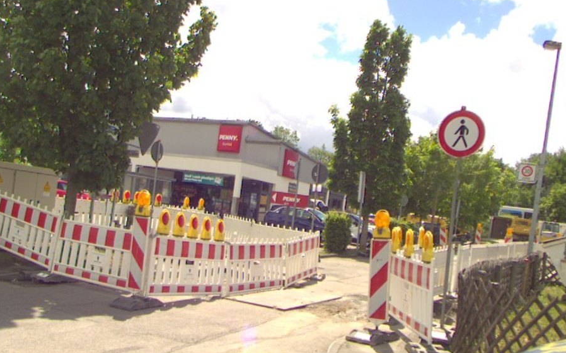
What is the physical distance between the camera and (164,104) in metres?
13.9

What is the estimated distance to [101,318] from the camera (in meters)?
7.81

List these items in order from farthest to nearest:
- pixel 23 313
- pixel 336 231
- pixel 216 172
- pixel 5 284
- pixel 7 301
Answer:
pixel 216 172 → pixel 336 231 → pixel 5 284 → pixel 7 301 → pixel 23 313

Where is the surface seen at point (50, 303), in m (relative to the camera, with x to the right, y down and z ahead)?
(-3.28, 1.72, 8.46)

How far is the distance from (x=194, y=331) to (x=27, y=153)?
5948 mm

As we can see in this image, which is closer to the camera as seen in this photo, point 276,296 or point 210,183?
point 276,296

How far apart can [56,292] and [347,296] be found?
5.80 metres

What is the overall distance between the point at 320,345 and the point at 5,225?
377 inches

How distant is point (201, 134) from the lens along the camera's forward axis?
166 feet

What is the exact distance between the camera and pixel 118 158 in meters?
12.0

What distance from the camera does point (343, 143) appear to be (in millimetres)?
26237

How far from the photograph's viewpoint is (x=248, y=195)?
51460mm

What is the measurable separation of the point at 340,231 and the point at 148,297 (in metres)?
14.8

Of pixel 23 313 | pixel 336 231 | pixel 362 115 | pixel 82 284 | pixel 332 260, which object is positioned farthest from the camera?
pixel 362 115

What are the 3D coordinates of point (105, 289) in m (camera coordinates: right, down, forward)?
(-3.14, 1.92, 10.71)

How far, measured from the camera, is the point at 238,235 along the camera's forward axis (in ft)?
56.1

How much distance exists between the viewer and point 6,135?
1242 centimetres

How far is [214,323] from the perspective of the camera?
8.30 m

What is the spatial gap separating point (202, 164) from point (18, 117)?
3199cm

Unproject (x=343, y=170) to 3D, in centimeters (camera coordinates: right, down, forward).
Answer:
(252, -22, 2647)

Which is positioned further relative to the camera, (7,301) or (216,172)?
(216,172)

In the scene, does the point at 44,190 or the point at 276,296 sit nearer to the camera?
the point at 276,296

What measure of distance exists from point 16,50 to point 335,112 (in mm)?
18309
